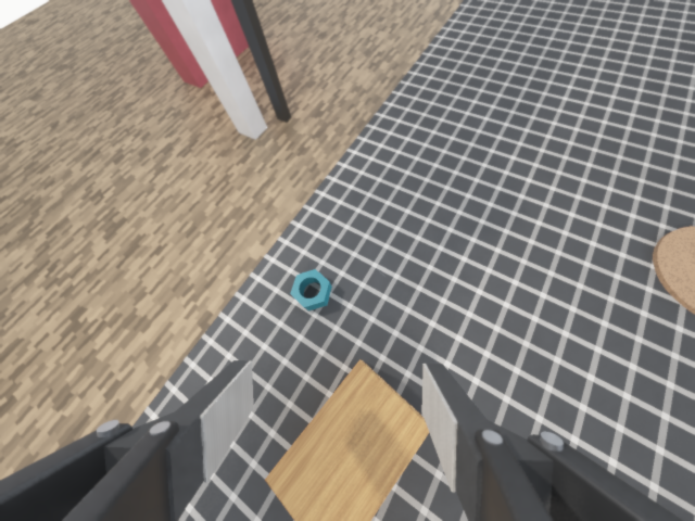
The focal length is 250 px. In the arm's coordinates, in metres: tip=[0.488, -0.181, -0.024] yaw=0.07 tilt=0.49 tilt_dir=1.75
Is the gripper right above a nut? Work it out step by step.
Nut: at (304, 283)
Going straight down, the gripper lands at: (348, 379)
Offset right in the picture: about -0.047 m
Offset up in the picture: about 0.079 m
Picture right, in the arm's axes = (cos(yaw), sin(yaw)) = (cos(0.07), sin(0.07)) = (0.998, 0.070)
Picture up, in the arm's axes = (-sin(yaw), cos(yaw)) = (-0.070, 0.998)
Move = offset right * picture right + offset up * picture up = -0.047 * (0.998, 0.070) + 0.079 * (-0.070, 0.998) = (-0.052, 0.076) m
New position = tip + move = (0.488, -0.181) + (-0.052, 0.076) = (0.436, -0.105) m
Distance to move = sqrt((-0.052)^2 + 0.076^2) = 0.092 m
Lined up (within 0.02 m)? 0.092 >= 0.02, so no
